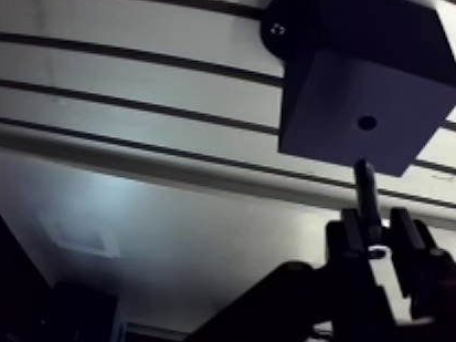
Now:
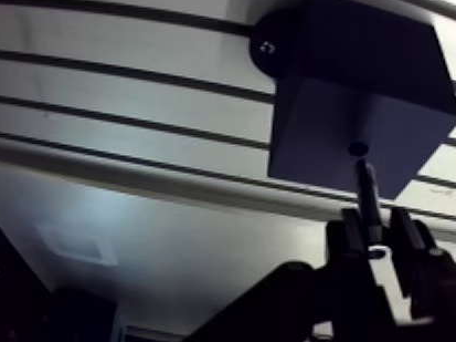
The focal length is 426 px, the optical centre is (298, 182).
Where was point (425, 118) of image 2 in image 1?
[429, 95]
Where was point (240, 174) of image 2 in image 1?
[248, 160]
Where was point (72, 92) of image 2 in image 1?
[82, 76]
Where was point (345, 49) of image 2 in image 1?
[353, 26]
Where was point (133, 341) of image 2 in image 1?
[133, 339]
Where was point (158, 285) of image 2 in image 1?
[160, 277]
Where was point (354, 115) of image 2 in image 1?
[363, 88]
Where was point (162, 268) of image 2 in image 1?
[166, 259]
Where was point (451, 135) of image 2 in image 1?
[451, 118]
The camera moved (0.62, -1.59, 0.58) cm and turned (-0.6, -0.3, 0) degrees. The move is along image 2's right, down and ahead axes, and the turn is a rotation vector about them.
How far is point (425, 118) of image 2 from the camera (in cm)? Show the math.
Match in image 1: (429, 95)
Lens distortion: too large to triangulate
Depth by eye ≈ 18.2 cm
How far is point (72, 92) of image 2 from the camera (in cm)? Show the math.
Match in image 1: (82, 76)
Lens distortion: too large to triangulate
Depth by eye ≈ 26.9 cm
